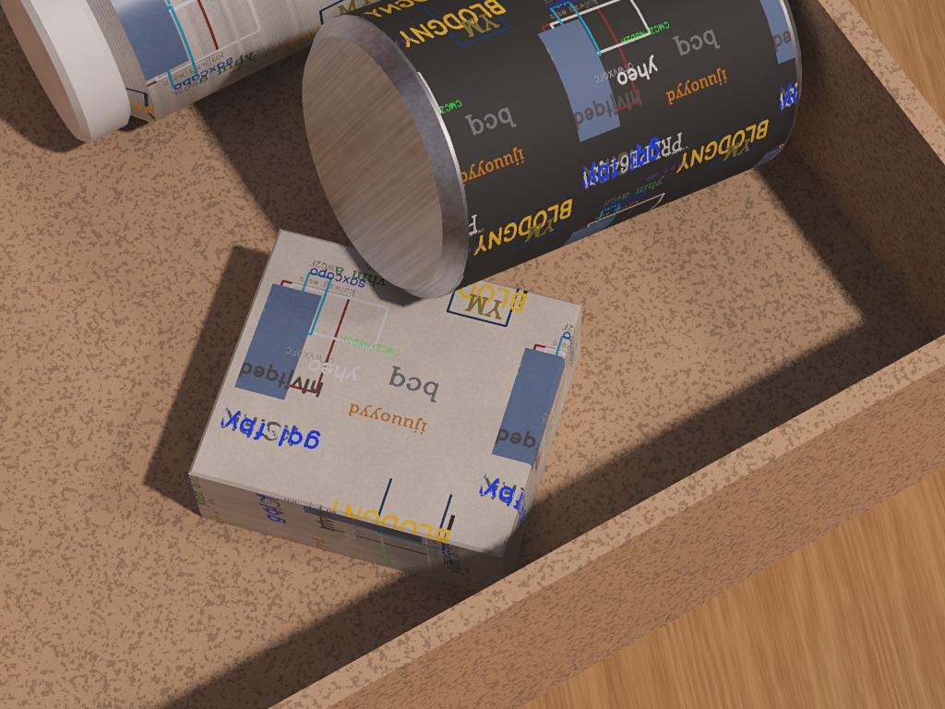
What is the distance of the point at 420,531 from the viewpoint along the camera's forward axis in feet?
2.05

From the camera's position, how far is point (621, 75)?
0.62 metres

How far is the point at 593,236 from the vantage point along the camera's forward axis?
0.69 m

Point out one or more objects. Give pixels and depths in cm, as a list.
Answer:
- can (535, 121): 60.7 cm

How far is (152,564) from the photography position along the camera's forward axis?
0.65 metres

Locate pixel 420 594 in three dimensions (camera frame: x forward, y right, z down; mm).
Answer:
(649, -13, 61)

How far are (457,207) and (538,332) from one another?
5.8cm

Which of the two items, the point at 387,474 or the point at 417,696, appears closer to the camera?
the point at 417,696

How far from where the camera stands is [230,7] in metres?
0.67

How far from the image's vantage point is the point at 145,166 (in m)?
0.71

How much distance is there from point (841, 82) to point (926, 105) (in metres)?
0.03

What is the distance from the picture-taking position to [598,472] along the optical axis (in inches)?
26.06

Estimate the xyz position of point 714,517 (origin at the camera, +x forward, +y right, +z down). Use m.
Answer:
(0.596, 0.057, 0.038)

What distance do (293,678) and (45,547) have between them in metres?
0.07

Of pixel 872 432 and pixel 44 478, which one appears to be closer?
pixel 872 432

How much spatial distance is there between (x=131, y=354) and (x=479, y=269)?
0.11m

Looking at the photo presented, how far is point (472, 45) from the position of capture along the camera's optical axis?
60.6 centimetres

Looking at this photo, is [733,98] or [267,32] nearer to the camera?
[733,98]
